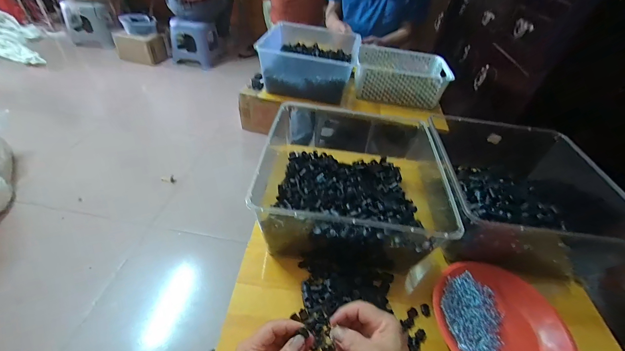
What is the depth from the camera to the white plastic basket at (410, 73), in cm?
96.0
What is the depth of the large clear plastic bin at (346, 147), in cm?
52.2
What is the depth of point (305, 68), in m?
0.869
